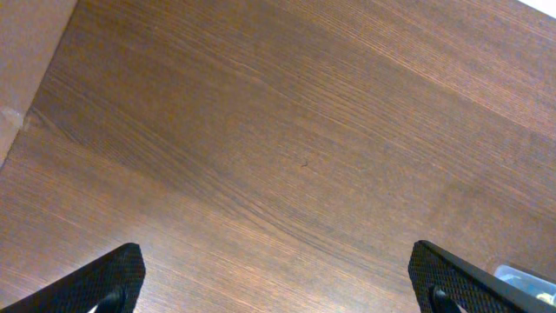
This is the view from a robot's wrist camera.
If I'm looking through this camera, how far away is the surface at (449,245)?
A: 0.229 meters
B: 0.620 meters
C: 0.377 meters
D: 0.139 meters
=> C: 0.377 meters
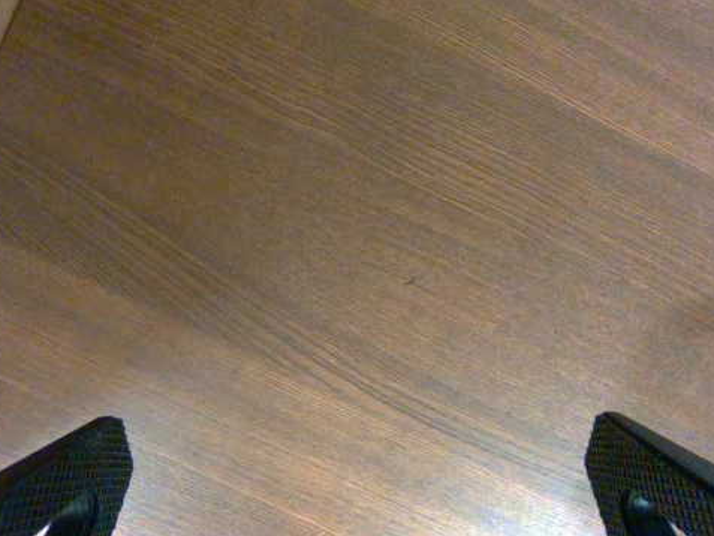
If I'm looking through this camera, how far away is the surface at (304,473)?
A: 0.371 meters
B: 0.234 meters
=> A: 0.371 meters
